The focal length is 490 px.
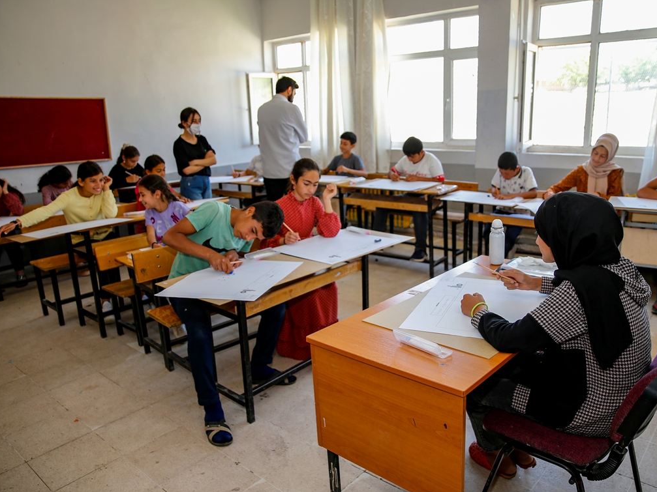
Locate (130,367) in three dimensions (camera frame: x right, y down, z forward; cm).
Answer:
(-116, 71, 295)

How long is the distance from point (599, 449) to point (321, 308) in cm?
169

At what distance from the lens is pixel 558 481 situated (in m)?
1.80

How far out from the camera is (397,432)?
1347mm

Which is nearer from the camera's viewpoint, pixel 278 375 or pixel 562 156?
pixel 278 375

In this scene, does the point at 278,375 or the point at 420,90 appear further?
the point at 420,90

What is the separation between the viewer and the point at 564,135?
17.0 ft

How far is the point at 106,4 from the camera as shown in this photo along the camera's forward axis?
18.9 ft

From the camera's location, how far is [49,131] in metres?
5.40

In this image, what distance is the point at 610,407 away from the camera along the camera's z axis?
1.26 metres

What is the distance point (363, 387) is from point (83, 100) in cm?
551

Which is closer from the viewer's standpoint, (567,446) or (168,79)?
(567,446)

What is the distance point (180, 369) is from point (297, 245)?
3.30 ft

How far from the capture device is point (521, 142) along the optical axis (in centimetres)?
529

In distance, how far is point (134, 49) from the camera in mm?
6071

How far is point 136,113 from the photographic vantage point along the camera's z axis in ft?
20.1

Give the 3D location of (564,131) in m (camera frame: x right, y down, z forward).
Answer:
(2.55, -1.23, 5.19)

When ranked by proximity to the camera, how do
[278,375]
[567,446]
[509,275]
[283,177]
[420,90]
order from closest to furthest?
[567,446] < [509,275] < [278,375] < [283,177] < [420,90]

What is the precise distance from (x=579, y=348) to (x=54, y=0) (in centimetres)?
611

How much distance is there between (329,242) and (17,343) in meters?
2.29

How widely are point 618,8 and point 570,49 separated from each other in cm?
54

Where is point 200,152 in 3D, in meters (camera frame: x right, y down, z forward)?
(-1.23, -0.90, 4.82)

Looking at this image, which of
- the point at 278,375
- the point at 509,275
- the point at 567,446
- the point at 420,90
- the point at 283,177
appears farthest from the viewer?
the point at 420,90
